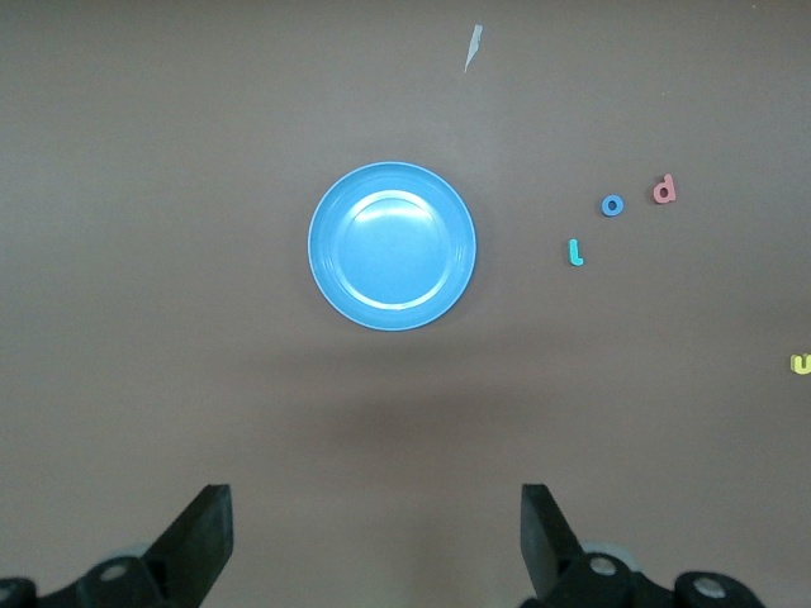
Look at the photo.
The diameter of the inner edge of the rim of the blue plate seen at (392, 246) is 186 millimetres.
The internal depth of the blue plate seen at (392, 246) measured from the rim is 18 millimetres.
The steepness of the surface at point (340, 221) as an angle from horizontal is 15°.
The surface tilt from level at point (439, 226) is 11°.
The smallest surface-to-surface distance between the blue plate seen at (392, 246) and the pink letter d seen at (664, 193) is 218 millimetres.
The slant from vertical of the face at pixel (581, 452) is 90°.
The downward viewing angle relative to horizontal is 82°.
